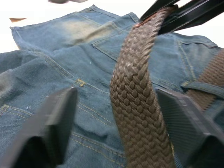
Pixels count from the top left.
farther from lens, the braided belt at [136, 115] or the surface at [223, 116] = surface at [223, 116]
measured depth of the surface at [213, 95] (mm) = 185
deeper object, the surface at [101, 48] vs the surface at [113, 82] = surface at [101, 48]
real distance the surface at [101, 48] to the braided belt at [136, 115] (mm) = 259
